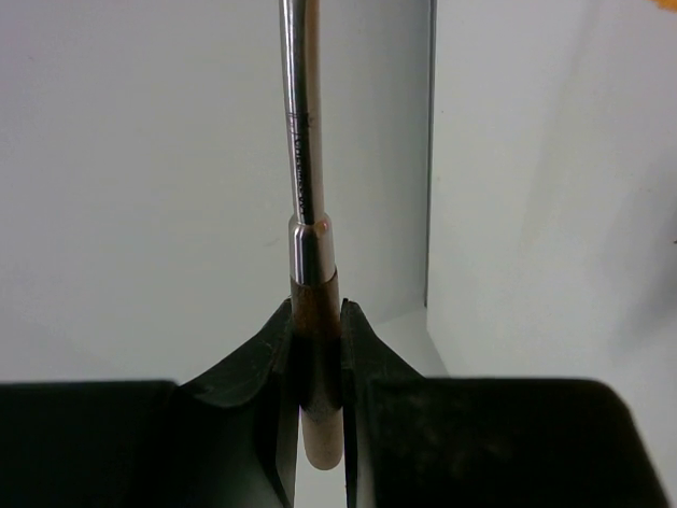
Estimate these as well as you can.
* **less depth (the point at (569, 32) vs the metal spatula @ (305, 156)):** The metal spatula @ (305, 156).
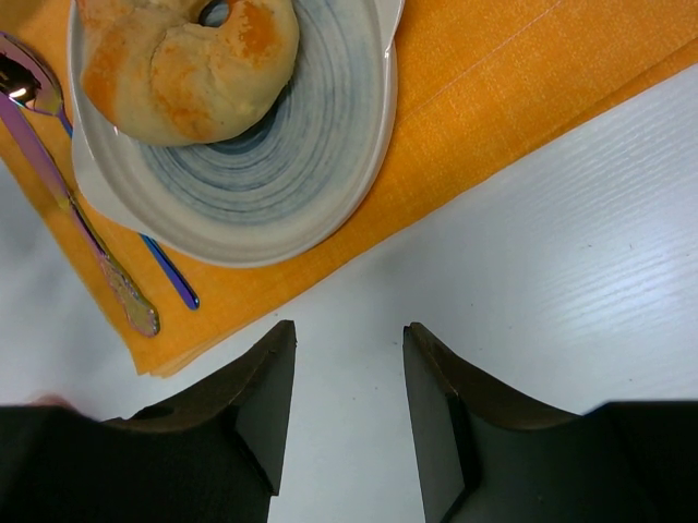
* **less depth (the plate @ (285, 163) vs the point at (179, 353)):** The plate @ (285, 163).
